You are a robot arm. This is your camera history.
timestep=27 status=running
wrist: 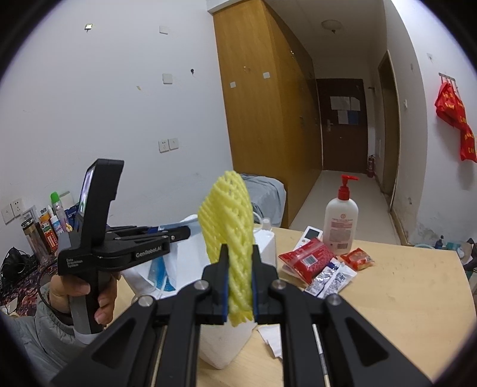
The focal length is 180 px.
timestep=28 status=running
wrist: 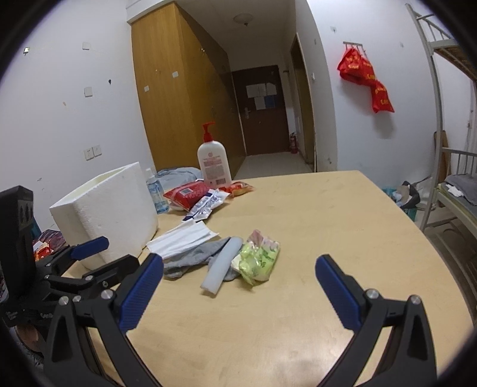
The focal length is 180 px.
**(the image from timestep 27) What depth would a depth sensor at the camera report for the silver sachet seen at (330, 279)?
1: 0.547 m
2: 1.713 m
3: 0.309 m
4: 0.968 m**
3: 0.309 m

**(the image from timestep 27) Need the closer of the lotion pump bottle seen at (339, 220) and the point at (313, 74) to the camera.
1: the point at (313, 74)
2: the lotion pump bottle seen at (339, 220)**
2: the lotion pump bottle seen at (339, 220)

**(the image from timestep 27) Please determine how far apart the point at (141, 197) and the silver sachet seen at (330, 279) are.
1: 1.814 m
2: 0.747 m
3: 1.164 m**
3: 1.164 m

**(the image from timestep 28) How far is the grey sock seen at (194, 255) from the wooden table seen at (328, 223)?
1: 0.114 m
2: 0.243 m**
2: 0.243 m

